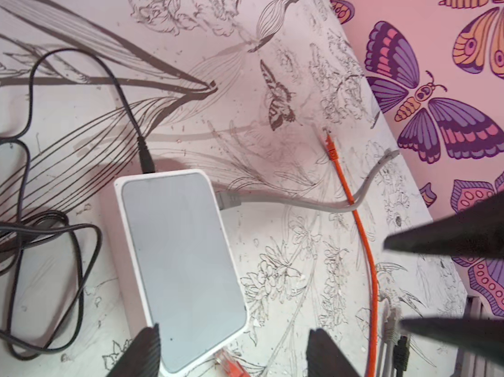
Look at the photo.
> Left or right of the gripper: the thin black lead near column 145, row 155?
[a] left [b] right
[a]
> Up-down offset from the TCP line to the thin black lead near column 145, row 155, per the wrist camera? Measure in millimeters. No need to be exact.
up by 7 mm
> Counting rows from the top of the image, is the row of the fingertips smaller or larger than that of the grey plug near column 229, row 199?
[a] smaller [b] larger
[b]
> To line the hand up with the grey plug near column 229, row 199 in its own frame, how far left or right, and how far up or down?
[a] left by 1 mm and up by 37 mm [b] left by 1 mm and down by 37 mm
[b]
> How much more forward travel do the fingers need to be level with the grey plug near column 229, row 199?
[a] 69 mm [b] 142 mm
[b]
